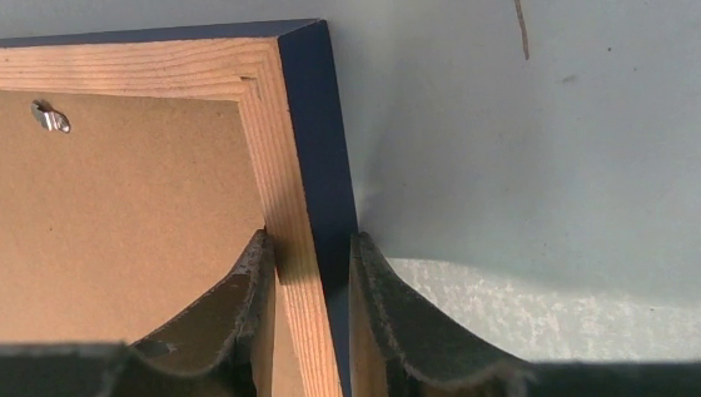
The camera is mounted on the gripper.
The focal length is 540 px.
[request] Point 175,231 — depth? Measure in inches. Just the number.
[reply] 7.5
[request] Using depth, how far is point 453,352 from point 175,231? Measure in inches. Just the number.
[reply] 5.5
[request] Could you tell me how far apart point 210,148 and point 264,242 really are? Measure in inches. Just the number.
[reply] 1.6
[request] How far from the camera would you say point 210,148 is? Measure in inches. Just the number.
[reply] 6.2
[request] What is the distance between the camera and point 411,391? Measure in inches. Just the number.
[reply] 2.3
